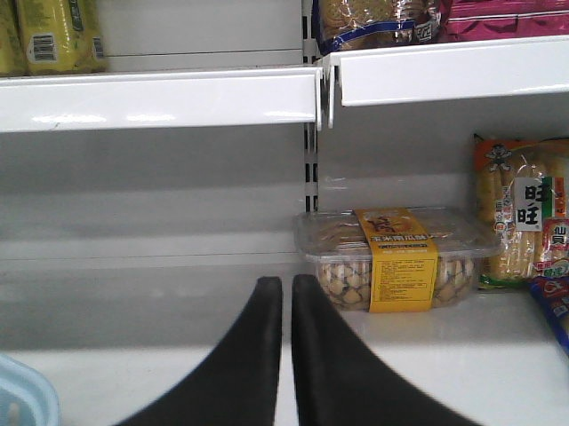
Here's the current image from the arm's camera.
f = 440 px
So is the yellow label near (404, 250) left of the fingers, or right of them?
Answer: My answer: right.
What's the approach-axis offset to the box near (331, 239) from the fingertips? Measure in cm.
Answer: Approximately 39.4 centimetres.
In gripper-forward terms, how far away is the yellow label near (404, 250) from the tips? Measure in cm.
Answer: Approximately 34.2 centimetres.
